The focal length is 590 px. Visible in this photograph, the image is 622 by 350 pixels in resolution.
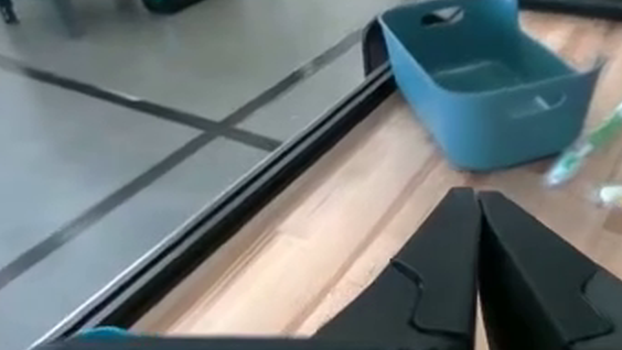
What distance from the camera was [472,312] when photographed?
6.5 cm

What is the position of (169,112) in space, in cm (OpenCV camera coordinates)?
(-57.8, -26.6, 262.2)

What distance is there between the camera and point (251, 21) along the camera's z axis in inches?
133.54

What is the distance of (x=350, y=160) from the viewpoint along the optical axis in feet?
1.68

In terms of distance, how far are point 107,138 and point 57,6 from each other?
1.43 meters

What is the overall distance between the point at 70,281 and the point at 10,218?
473 mm

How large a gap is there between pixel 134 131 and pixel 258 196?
2.16 metres

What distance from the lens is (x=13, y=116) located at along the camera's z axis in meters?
2.80

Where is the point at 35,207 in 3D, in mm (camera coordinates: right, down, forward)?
(-897, 102, 2185)

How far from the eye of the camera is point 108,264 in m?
1.86

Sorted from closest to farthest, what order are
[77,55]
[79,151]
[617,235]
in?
[617,235]
[79,151]
[77,55]

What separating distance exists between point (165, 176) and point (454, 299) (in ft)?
7.25

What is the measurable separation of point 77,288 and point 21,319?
0.474 ft

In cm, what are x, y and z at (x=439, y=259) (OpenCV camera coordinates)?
(1.7, 1.1, 7.5)

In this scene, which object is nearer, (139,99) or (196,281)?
(196,281)

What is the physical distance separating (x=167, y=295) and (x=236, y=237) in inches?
2.46

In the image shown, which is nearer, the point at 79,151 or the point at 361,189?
the point at 361,189

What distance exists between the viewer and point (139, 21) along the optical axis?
3.61 m

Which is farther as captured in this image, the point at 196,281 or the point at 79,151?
the point at 79,151

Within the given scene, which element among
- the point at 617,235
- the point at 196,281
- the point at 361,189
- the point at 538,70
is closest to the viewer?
the point at 617,235

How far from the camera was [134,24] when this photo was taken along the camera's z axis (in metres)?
3.56

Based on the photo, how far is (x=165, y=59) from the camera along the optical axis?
3.11 meters

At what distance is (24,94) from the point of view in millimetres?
2992
